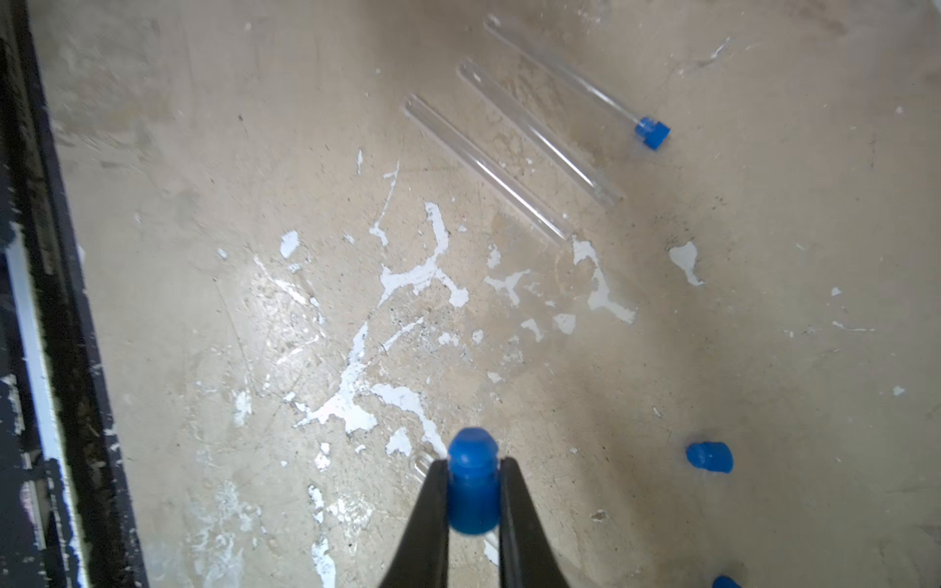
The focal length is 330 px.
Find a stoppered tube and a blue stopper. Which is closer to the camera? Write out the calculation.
Stoppered tube: at (575, 76), depth ≈ 25.4 cm
Blue stopper: at (473, 484), depth ≈ 8.3 cm
Compare the depths: 8.3 < 25.4
Closer: blue stopper
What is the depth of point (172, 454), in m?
0.20
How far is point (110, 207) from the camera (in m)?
0.22
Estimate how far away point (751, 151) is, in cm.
25.1
